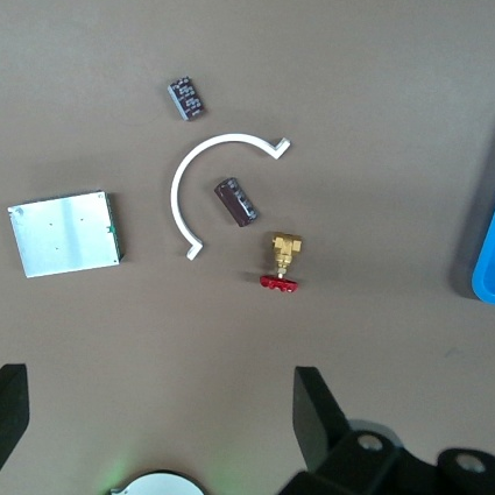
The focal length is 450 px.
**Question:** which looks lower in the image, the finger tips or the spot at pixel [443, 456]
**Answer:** The spot at pixel [443, 456].

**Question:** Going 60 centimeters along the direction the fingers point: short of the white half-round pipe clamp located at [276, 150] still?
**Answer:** No.

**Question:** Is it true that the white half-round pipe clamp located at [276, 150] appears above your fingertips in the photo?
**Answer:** Yes.

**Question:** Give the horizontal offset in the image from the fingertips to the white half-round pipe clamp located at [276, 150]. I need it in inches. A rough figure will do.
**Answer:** Right by 5 inches.

